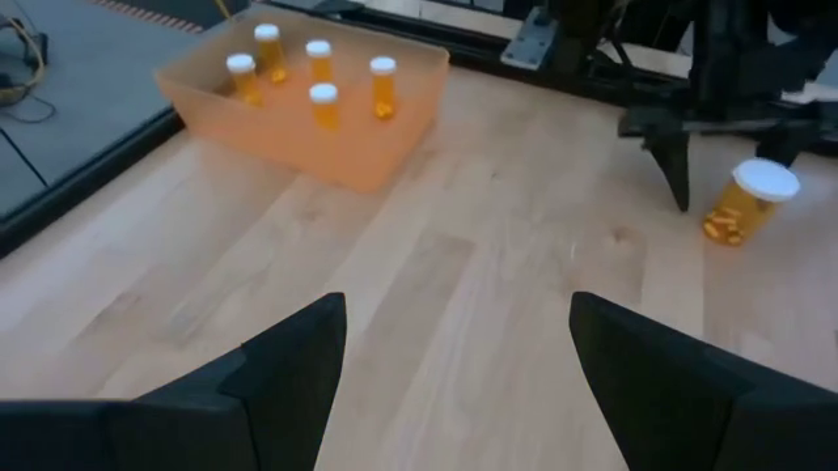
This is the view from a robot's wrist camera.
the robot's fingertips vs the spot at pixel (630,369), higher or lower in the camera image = higher
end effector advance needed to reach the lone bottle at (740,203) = 24.5 cm
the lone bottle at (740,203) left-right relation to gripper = right
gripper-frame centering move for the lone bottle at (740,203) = right by 25.5 cm, down by 3.6 cm
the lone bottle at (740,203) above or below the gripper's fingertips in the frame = above
